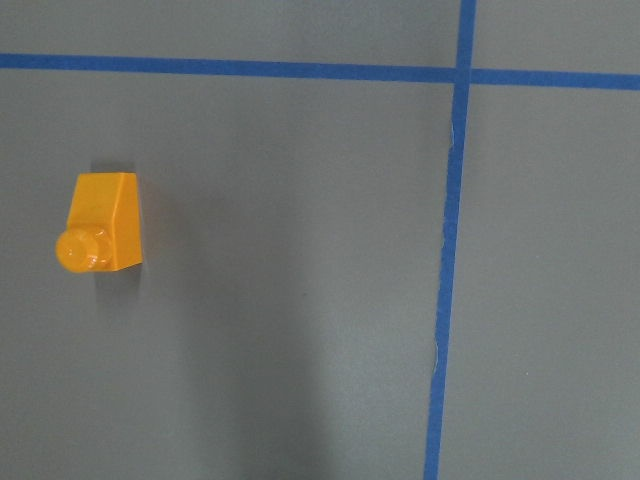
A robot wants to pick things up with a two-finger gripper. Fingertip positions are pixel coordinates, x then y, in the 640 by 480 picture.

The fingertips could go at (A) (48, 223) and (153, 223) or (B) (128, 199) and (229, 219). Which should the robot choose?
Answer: A

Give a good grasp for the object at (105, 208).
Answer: [[51, 219], [151, 236]]

